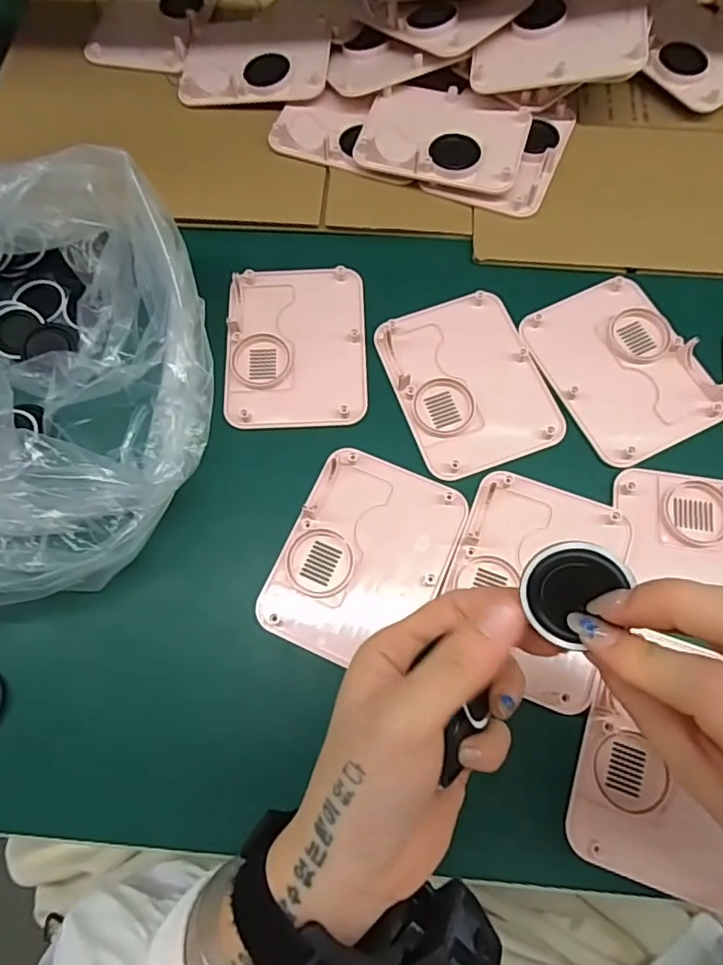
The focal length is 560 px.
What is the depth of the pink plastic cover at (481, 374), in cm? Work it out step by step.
Endpoints: (436, 305), (504, 463)
Actual span: about 11.8 cm
Span in the image = sqrt((504 - 436)^2 + (463 - 305)^2) = 172 px
Distance from the camera = focal length * actual span / span in the image = 560 * 11.8 / 172 = 38.4 cm
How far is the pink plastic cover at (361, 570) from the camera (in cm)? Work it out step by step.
Endpoints: (409, 471), (317, 655)
Actual span: about 12.7 cm
Span in the image = sqrt((409 - 317)^2 + (655 - 471)^2) = 206 px
Distance from the camera = focal length * actual span / span in the image = 560 * 12.7 / 206 = 34.5 cm
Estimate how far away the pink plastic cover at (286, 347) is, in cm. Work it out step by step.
Endpoints: (294, 270), (294, 427)
Actual span: about 11.0 cm
Span in the image = 427 - 270 = 157 px
Distance from the camera = focal length * actual span / span in the image = 560 * 11.0 / 157 = 39.2 cm
